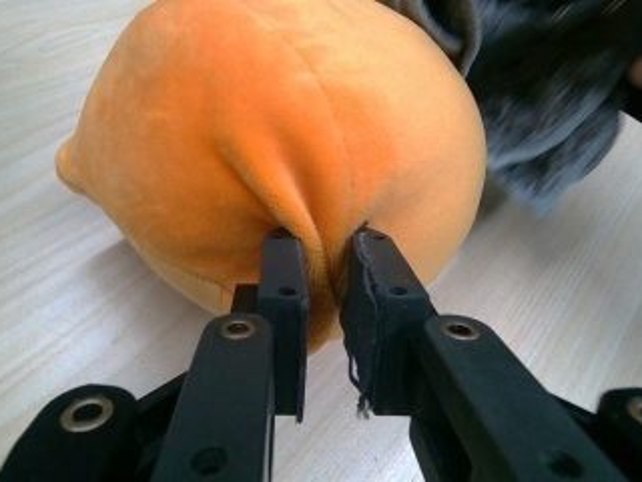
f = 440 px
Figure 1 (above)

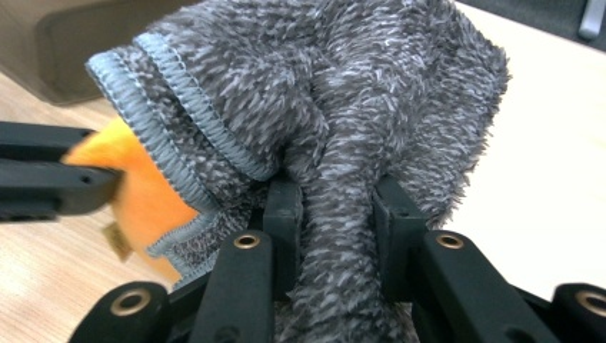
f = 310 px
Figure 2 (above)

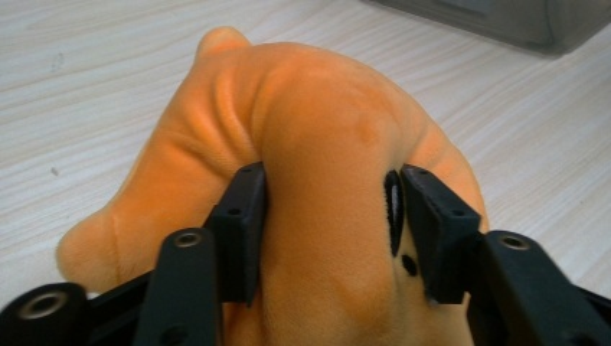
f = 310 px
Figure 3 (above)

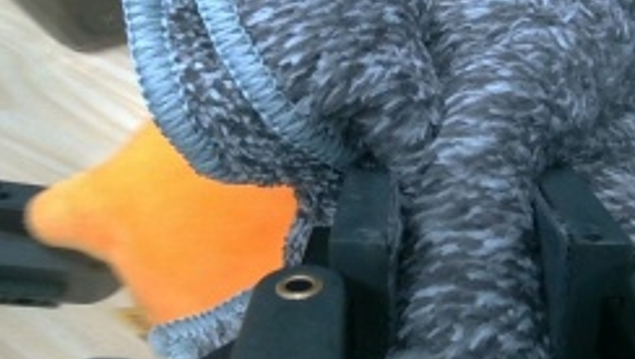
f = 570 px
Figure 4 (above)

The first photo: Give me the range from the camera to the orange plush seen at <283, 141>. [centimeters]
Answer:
9.1 centimeters
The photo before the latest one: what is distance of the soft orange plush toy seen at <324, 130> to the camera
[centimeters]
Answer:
9.7 centimeters
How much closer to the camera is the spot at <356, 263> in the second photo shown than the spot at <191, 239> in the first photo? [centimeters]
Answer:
2.4 centimeters
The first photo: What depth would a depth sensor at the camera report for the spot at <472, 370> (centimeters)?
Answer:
6.3 centimeters
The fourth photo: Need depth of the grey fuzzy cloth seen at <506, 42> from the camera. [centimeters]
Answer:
8.9 centimeters
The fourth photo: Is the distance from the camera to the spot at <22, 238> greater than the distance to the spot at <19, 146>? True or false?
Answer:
false
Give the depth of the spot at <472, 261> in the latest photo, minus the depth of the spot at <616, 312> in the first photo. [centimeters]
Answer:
-15.9 centimeters
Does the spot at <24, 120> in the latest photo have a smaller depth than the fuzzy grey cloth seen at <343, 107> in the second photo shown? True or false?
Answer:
false
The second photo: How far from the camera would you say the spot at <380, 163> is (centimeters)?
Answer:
8.9 centimeters
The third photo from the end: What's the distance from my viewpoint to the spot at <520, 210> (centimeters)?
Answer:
23.9 centimeters
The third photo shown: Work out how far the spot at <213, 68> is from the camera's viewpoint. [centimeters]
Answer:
15.7 centimeters
